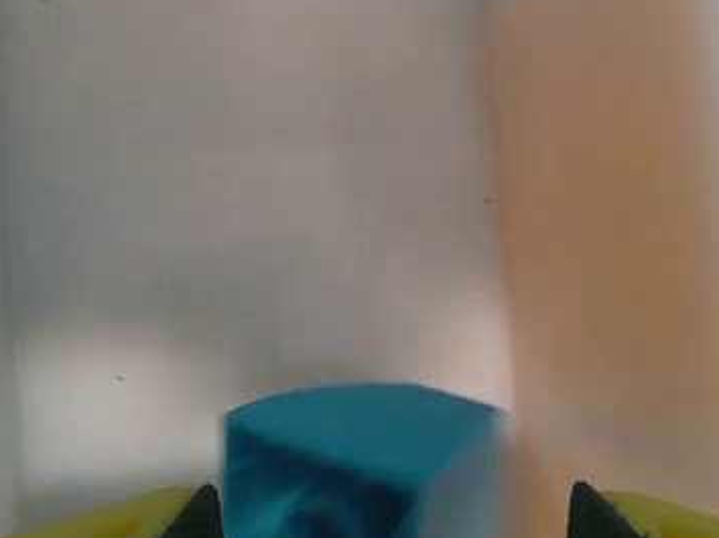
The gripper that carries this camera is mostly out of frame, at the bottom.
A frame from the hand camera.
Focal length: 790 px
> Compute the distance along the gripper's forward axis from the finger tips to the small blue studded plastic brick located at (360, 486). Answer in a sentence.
Depth-wise, along the approach, the small blue studded plastic brick located at (360, 486) lies in front of the fingers by 0.014 meters.
